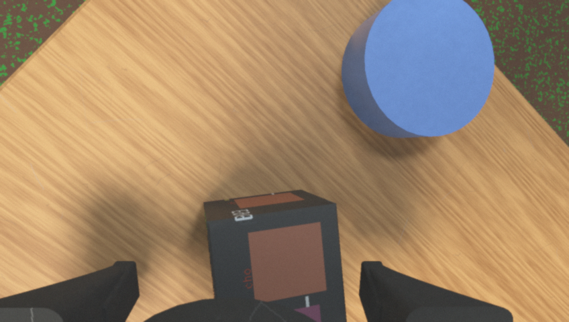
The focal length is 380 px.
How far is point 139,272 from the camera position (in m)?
0.151

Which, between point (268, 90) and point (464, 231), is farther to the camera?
point (464, 231)

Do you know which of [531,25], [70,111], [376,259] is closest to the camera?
[70,111]

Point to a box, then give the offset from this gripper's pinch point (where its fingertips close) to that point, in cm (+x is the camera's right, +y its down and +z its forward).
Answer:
(278, 251), offset (1.1, -1.5, -2.2)

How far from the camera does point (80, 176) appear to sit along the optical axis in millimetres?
145

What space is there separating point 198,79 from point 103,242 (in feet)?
0.243

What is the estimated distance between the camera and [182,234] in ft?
0.507

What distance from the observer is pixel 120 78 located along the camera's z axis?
147 millimetres

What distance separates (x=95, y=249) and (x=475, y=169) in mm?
173

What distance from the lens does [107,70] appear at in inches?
5.75

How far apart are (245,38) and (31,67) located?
0.265 feet

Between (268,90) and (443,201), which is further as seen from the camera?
(443,201)

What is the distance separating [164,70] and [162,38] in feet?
0.041

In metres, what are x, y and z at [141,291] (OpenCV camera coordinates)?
(-0.057, 0.052, 0.152)

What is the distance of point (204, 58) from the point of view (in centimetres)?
15.4

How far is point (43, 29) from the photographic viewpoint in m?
0.891

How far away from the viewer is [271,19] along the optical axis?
16.0cm

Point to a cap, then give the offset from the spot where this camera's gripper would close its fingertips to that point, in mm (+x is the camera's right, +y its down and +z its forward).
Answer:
(419,68), offset (66, -80, 10)

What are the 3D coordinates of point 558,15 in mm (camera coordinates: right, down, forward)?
(885, -471, 1226)
